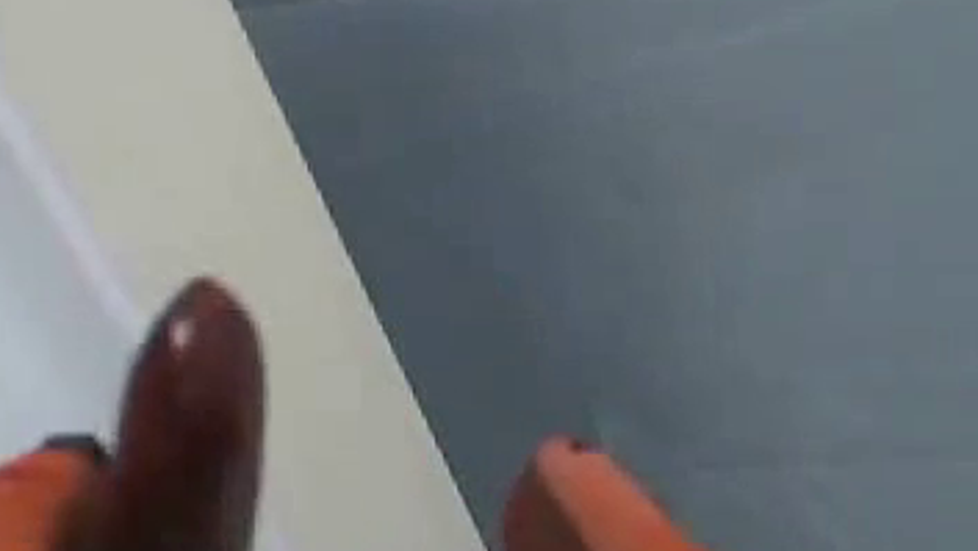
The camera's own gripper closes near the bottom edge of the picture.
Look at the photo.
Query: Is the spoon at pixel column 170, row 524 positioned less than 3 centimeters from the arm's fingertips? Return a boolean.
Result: True
